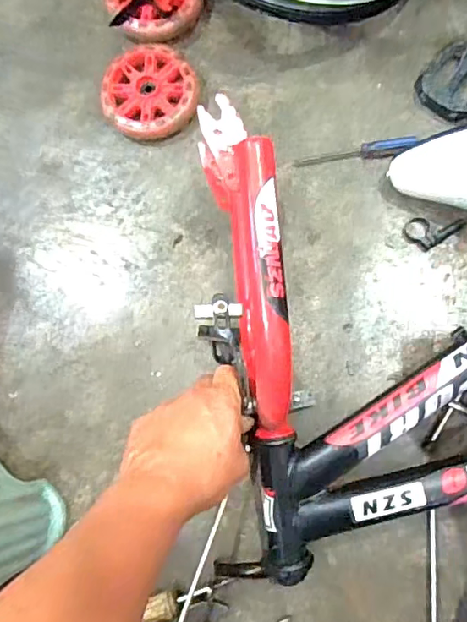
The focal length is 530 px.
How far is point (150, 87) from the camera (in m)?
0.55
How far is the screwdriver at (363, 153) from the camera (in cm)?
54.5
